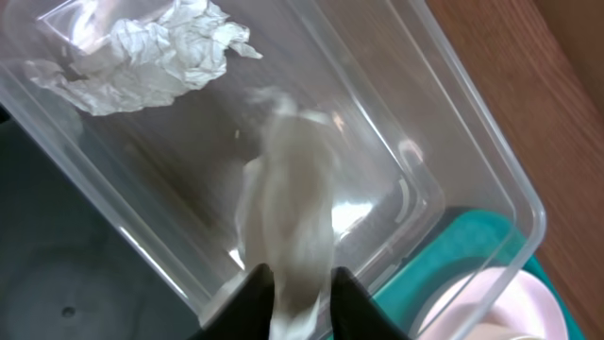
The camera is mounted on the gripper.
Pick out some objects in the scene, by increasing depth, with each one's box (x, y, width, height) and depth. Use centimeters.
- clear plastic bin: [0, 0, 545, 337]; 28.4 cm
- teal tray: [374, 211, 210, 129]; 29.5 cm

